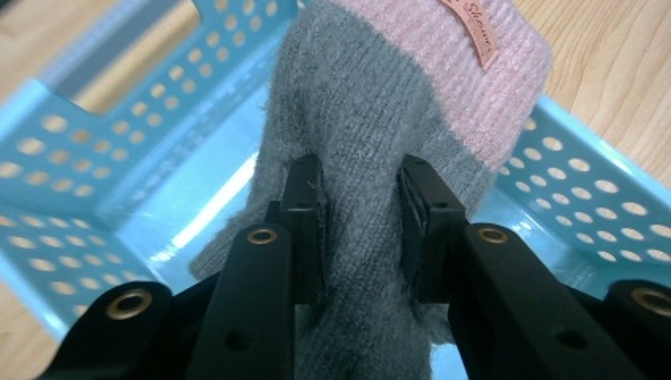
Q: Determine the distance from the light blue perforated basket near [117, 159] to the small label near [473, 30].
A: 213 millimetres
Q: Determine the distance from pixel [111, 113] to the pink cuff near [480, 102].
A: 192 millimetres
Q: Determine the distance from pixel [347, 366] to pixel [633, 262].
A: 179 millimetres
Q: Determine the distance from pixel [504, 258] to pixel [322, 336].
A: 54 millimetres
